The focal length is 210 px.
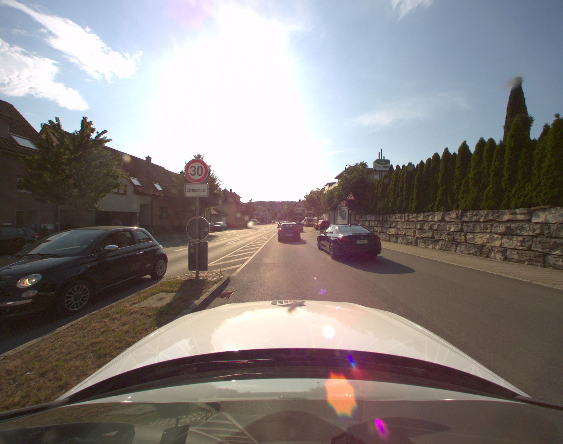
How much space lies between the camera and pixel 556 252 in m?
6.08

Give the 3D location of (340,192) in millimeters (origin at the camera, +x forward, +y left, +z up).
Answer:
(23675, -6225, 3169)

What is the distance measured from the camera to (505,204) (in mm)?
7955

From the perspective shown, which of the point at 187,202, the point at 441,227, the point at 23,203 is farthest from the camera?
the point at 187,202

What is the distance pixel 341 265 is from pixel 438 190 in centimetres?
811

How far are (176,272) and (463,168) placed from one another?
42.7 ft

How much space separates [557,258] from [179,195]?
98.8 feet

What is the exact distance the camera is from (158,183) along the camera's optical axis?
29202 mm

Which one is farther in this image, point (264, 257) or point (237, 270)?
point (264, 257)

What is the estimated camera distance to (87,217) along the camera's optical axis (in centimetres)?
1869

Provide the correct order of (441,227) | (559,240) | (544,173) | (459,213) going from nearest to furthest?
1. (559,240)
2. (544,173)
3. (459,213)
4. (441,227)

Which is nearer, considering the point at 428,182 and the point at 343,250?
the point at 343,250

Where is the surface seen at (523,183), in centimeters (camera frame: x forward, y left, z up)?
(749, -847, 131)

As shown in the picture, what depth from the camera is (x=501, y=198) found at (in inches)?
321

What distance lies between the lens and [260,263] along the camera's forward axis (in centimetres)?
785

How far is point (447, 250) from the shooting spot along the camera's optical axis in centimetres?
967

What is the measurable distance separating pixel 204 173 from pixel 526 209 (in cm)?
1043

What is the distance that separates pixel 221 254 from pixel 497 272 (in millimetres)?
10101

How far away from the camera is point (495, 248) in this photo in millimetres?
7652

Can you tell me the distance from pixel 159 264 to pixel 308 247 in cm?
812

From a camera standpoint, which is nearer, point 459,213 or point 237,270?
point 237,270

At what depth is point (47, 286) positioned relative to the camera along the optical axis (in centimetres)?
330

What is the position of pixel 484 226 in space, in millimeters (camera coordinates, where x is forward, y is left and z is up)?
(8401, -7929, -214)
